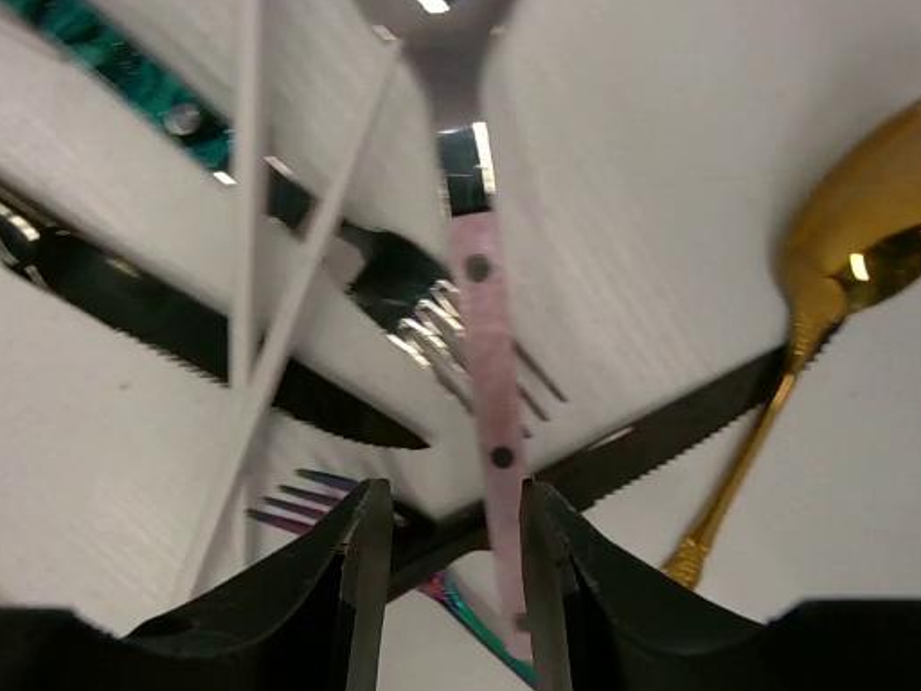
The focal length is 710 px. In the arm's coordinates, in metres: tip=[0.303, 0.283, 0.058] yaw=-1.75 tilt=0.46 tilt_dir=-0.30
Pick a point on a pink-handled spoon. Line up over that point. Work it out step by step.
Pink-handled spoon: pixel (479, 258)
Spot straight below the gripper: (443, 398)
Error right in the picture ≈ 0.008 m
Error up in the picture ≈ 0.043 m
Picture right, in the arm's axes = (cos(yaw), sin(yaw)) = (cos(-1.75), sin(-1.75)) = (-0.178, -0.984)
Picture up, in the arm's axes = (-sin(yaw), cos(yaw)) = (0.984, -0.178)
Move = error right · picture right + error up · picture up = 0.008 · (-0.178, -0.984) + 0.043 · (0.984, -0.178) = (0.041, -0.016) m
Target = tip + move = (0.303, 0.283) + (0.041, -0.016) = (0.344, 0.267) m
Distance to move = √(0.041² + (-0.016)²) = 0.044 m
Lined up to begin with (within 0.02 m)? 0.044 ≥ 0.02, so no
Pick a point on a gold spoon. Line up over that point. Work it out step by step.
Gold spoon: pixel (891, 200)
Spot straight below the gripper: (443, 398)
Error right in the picture ≈ 0.103 m
Error up in the picture ≈ 0.054 m
Picture right, in the arm's axes = (cos(yaw), sin(yaw)) = (cos(-1.75), sin(-1.75)) = (-0.178, -0.984)
Picture up, in the arm's axes = (-sin(yaw), cos(yaw)) = (0.984, -0.178)
Move = error right · picture right + error up · picture up = 0.103 · (-0.178, -0.984) + 0.054 · (0.984, -0.178) = (0.035, -0.111) m
Target = tip + move = (0.303, 0.283) + (0.035, -0.111) = (0.338, 0.172) m
Distance to move = √(0.035² + (-0.111)²) = 0.116 m
Lined up to begin with (within 0.02 m)? 0.116 ≥ 0.02, so no
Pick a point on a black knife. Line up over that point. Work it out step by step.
Black knife: pixel (171, 337)
Spot straight below the gripper: (443, 398)
Error right in the picture ≈ -0.071 m
Error up in the picture ≈ 0.021 m
Picture right, in the arm's axes = (cos(yaw), sin(yaw)) = (cos(-1.75), sin(-1.75)) = (-0.178, -0.984)
Picture up, in the arm's axes = (-sin(yaw), cos(yaw)) = (0.984, -0.178)
Move = error right · picture right + error up · picture up = -0.071 · (-0.178, -0.984) + 0.021 · (0.984, -0.178) = (0.033, 0.066) m
Target = tip + move = (0.303, 0.283) + (0.033, 0.066) = (0.336, 0.349) m
Distance to move = √(0.033² + 0.066²) = 0.074 m
Lined up to begin with (within 0.02 m)? 0.074 ≥ 0.02, so no
